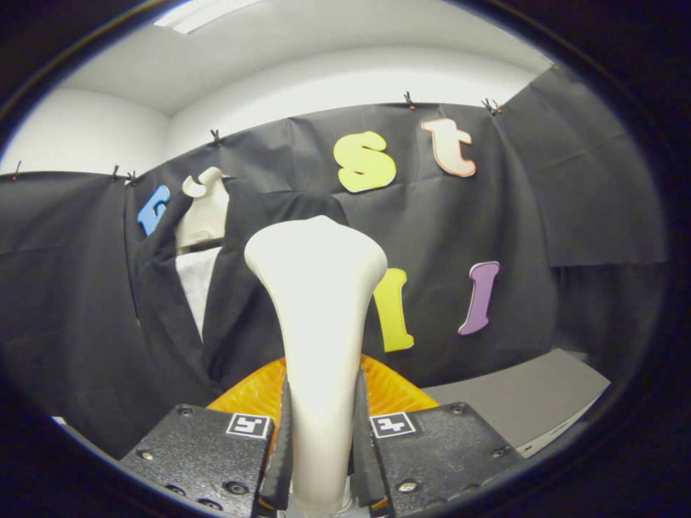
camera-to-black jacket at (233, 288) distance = 26 cm.
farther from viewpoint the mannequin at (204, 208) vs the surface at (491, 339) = The surface at (491, 339).
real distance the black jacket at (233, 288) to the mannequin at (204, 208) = 16 cm.
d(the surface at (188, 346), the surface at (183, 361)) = 4 cm.
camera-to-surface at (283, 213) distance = 29 cm.
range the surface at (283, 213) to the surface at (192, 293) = 19 cm.
